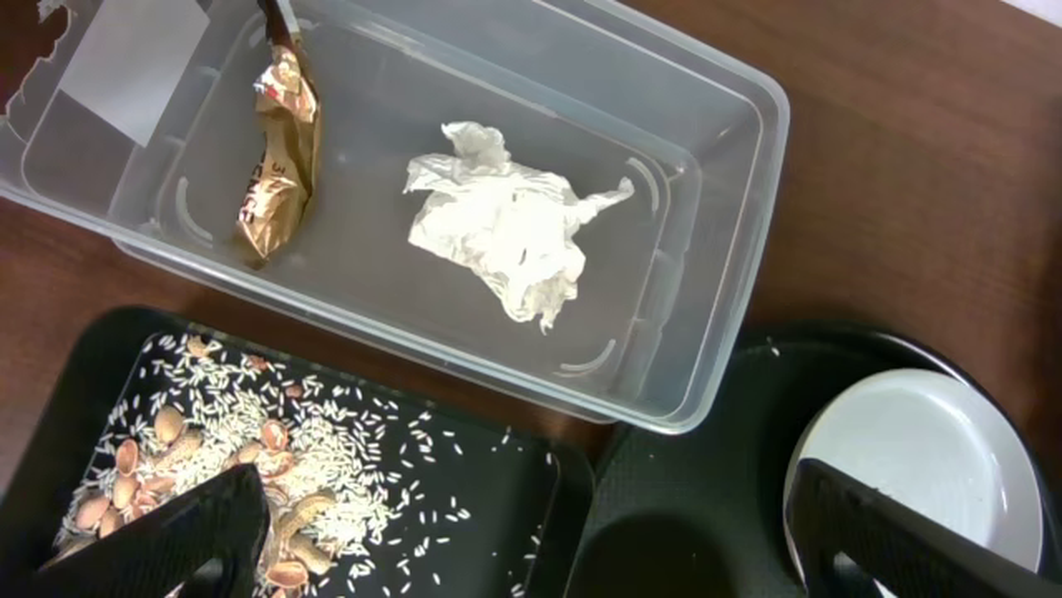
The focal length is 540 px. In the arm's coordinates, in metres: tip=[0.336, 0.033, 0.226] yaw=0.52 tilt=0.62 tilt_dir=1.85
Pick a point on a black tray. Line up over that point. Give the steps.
Black tray: pixel (525, 490)
Where the gripper would land: (462, 412)
Gap right in the image ≈ 0.040 m
Gap up in the image ≈ -0.047 m
Image right, in the arm's axes = (cos(yaw), sin(yaw)) = (cos(0.52), sin(0.52)) = (0.868, 0.497)
Image up, in the arm's axes = (-sin(yaw), cos(yaw)) = (-0.497, 0.868)
Move = gap right × image right + gap up × image up = 0.040 × (0.868, 0.497) + (-0.047) × (-0.497, 0.868) = (0.058, -0.021) m
Target = tip + move = (0.336, 0.033) + (0.058, -0.021) = (0.394, 0.012) m
Length of the move = √(0.058² + (-0.021)²) = 0.062 m
Lined up to begin with (within 0.02 m)? 0.062 ≥ 0.02, so no
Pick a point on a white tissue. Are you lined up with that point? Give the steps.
White tissue: pixel (503, 215)
Where the gripper would land: (462, 412)
Gap right in the image ≈ 0.017 m
Gap up in the image ≈ 0.109 m
Image right, in the arm's axes = (cos(yaw), sin(yaw)) = (cos(0.52), sin(0.52)) = (0.868, 0.497)
Image up, in the arm's axes = (-sin(yaw), cos(yaw)) = (-0.497, 0.868)
Move = gap right × image right + gap up × image up = 0.017 × (0.868, 0.497) + 0.109 × (-0.497, 0.868) = (-0.039, 0.103) m
Target = tip + move = (0.336, 0.033) + (-0.039, 0.103) = (0.297, 0.136) m
Length of the move = √((-0.039)² + 0.103²) = 0.110 m
Lined up (within 0.02 m)? 0.110 ≥ 0.02, so no
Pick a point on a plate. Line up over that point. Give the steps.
Plate: pixel (908, 432)
Where the gripper would land: (462, 412)
Gap right in the image ≈ 0.310 m
Gap up in the image ≈ -0.014 m
Image right, in the arm's axes = (cos(yaw), sin(yaw)) = (cos(0.52), sin(0.52)) = (0.868, 0.497)
Image up, in the arm's axes = (-sin(yaw), cos(yaw)) = (-0.497, 0.868)
Move = gap right × image right + gap up × image up = 0.310 × (0.868, 0.497) + (-0.014) × (-0.497, 0.868) = (0.276, 0.142) m
Target = tip + move = (0.336, 0.033) + (0.276, 0.142) = (0.612, 0.175) m
Length of the move = √(0.276² + 0.142²) = 0.310 m
Lined up to begin with (within 0.02 m)? 0.310 ≥ 0.02, so no
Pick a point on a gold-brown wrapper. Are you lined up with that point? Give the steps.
Gold-brown wrapper: pixel (277, 200)
Where the gripper would land: (462, 412)
Gap right in the image ≈ -0.104 m
Gap up in the image ≈ 0.114 m
Image right, in the arm's axes = (cos(yaw), sin(yaw)) = (cos(0.52), sin(0.52)) = (0.868, 0.497)
Image up, in the arm's axes = (-sin(yaw), cos(yaw)) = (-0.497, 0.868)
Move = gap right × image right + gap up × image up = -0.104 × (0.868, 0.497) + 0.114 × (-0.497, 0.868) = (-0.147, 0.047) m
Target = tip + move = (0.336, 0.033) + (-0.147, 0.047) = (0.189, 0.080) m
Length of the move = √((-0.147)² + 0.047²) = 0.154 m
Lined up (within 0.02 m)? 0.154 ≥ 0.02, so no
